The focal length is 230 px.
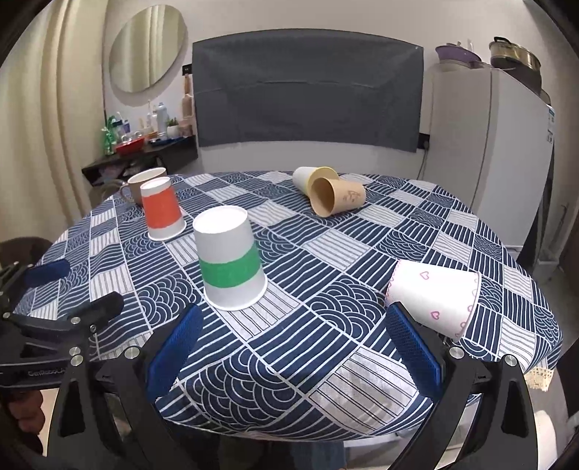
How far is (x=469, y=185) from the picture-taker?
0.683 metres

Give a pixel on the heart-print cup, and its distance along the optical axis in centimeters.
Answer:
(432,297), 17.1 centimeters

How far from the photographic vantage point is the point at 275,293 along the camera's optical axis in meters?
0.249

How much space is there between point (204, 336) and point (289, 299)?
0.099m

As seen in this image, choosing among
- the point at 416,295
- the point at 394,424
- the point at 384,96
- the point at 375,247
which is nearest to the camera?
the point at 394,424

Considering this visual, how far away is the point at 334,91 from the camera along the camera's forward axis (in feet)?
2.990

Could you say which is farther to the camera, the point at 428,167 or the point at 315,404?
the point at 428,167

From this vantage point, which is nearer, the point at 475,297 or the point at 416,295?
the point at 475,297

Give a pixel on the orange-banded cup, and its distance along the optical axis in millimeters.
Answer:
(163,213), 322 millimeters

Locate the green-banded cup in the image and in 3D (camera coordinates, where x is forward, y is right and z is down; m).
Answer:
(231, 263), at (0.202, -0.053, 0.026)

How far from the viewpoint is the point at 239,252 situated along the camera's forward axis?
0.203 meters

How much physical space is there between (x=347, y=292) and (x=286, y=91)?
1021mm

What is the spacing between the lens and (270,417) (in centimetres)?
13.1

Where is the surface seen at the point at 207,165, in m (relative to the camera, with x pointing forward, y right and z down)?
(1.164, -0.451, -0.386)

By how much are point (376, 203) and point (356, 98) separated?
764 millimetres

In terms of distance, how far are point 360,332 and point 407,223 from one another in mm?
267

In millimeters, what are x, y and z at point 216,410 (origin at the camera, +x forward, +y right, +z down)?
(133, -58, 138)

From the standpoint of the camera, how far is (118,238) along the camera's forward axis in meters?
0.339

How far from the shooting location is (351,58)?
0.813 m

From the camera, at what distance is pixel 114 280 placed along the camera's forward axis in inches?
9.84
